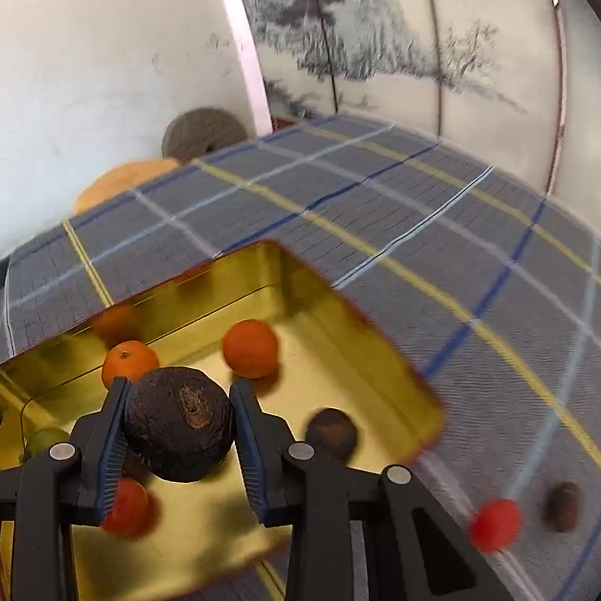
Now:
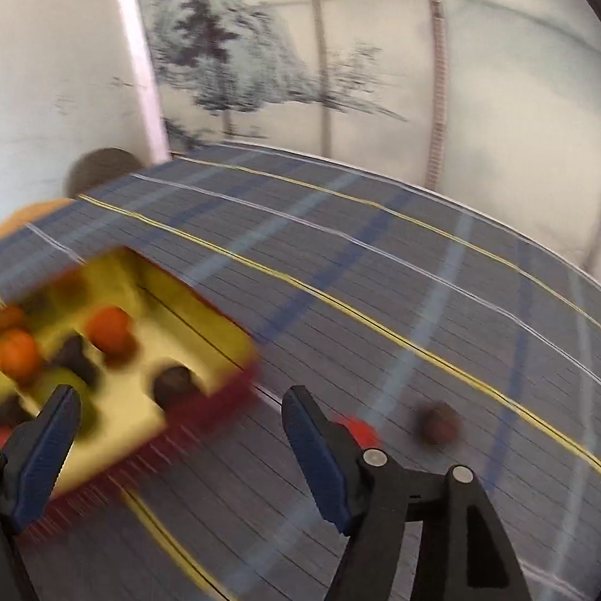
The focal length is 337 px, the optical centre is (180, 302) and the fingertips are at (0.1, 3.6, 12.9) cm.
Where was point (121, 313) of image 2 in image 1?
[268, 332]
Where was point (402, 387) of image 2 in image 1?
[542, 456]
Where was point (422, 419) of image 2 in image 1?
[552, 495]
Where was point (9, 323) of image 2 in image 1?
[118, 323]
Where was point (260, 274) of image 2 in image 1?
[413, 289]
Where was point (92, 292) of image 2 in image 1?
[223, 291]
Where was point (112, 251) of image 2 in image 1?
[255, 244]
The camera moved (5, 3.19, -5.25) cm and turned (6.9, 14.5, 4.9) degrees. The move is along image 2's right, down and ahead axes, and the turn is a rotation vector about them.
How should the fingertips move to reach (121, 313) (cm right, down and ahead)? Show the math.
Match in image 1: (268, 332)
Lens distortion: small
Without the rotation = (268, 332) rotated by (-6.9, -14.5, -4.9) degrees = (185, 368)
Disparity in x = 185 − 121 = 64 px
Pixels from centre = 185 − 180 = 5 px
Depth = (focal length × move right − pixels from centre × move ahead) ÷ disparity = (337 × 5 − 5 × (-5.25)) ÷ 64 = (1685 − (-26.25)) ÷ 64 = 1711.25 ÷ 64 = 26.7 cm
Right of the camera = (x − centre x) × depth ÷ focal length = (121 − 180) × 26.7 ÷ 337 = -4.7 cm
Down from the camera = (y − centre y) × depth ÷ focal length = (313 − 302) × 26.7 ÷ 337 = 0.9 cm
From the fingertips = (right, down, depth) − fingertips = (-4.7, 0.9, 26.7) − (0.1, 3.6, 12.9) = (-4.8, -2.7, 13.8) cm
Would closing now pinch that exact spot? no
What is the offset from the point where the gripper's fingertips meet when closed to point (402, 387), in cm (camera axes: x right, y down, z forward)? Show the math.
Match in image 1: (542, 456)
Lens distortion: too large to triangulate
Estimated depth ≈ 19.5 cm
Right of the camera ≈ 15.6 cm
Down from the camera ≈ 6.0 cm
From the fingertips = (right, down, depth) − fingertips = (15.6, 6.0, 19.5) − (0.1, 3.6, 12.9) = (15.5, 2.4, 6.6) cm
Would closing now pinch that exact spot? no
